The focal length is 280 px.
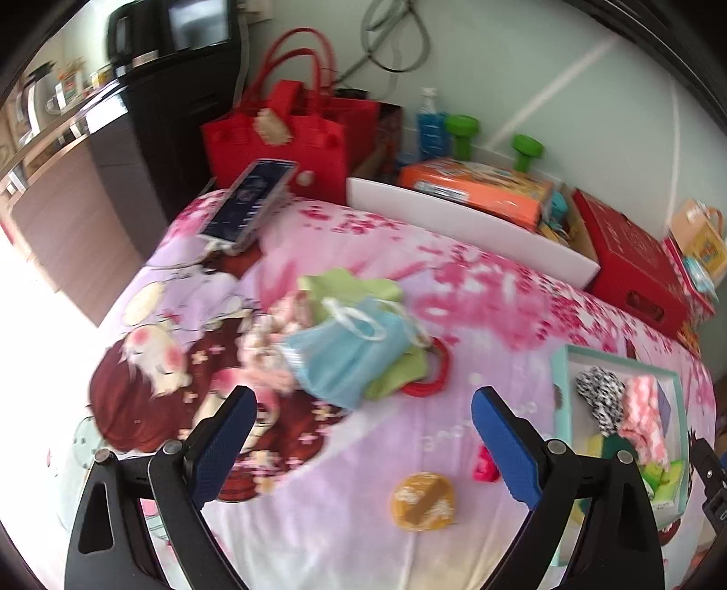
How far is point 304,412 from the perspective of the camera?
22.3cm

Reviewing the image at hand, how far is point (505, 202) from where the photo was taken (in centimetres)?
33.0

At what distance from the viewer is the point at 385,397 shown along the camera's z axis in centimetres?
23.4

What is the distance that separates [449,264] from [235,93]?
565mm

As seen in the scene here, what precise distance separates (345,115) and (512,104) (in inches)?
14.99

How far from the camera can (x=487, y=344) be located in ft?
0.883

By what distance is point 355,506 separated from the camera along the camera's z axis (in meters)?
0.179

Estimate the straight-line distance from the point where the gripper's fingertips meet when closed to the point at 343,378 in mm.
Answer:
78

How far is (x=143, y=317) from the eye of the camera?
9.59 inches

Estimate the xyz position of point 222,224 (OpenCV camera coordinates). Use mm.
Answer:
(-183, -116, 322)

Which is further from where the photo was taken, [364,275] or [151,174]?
[151,174]

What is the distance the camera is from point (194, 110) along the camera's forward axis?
362 mm

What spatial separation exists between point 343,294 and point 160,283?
22.3 cm

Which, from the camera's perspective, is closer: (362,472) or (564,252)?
(362,472)

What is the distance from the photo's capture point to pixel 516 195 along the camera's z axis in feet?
1.051

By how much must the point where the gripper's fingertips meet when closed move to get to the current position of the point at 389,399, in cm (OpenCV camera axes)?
(2.4, 4.0, 10.2)

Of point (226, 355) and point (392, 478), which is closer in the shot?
point (392, 478)

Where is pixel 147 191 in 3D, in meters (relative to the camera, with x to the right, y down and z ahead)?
(-0.416, -0.235, 0.384)

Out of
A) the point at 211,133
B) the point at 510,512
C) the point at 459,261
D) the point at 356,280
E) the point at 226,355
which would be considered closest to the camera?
the point at 510,512

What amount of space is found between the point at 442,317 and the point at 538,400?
13.8cm

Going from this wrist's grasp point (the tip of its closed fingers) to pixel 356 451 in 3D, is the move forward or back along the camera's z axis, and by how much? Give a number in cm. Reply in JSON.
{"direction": "forward", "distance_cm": 7.5}

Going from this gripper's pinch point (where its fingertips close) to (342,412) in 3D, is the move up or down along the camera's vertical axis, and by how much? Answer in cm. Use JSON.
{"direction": "down", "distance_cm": 5.0}

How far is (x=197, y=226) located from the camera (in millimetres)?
334

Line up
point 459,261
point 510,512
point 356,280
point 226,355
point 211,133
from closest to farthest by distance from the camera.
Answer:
point 510,512 < point 226,355 < point 356,280 < point 459,261 < point 211,133

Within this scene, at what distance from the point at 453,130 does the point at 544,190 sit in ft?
0.750

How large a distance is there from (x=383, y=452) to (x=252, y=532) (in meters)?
0.131

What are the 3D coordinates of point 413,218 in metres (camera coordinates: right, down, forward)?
(0.074, -0.137, 0.386)
